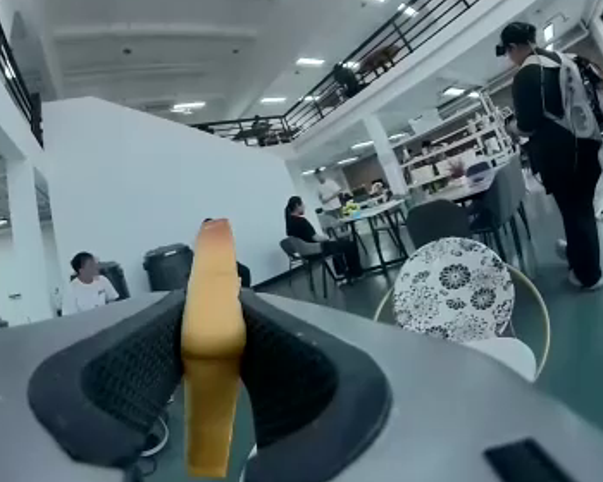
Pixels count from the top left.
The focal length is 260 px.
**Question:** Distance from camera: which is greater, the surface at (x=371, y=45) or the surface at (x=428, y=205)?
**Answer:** surface at (x=371, y=45)

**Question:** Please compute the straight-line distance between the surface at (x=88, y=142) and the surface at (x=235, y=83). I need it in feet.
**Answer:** 15

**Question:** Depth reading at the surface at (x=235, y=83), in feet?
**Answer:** 19

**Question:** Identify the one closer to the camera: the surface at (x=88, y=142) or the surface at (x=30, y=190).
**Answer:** surface at (x=30, y=190)

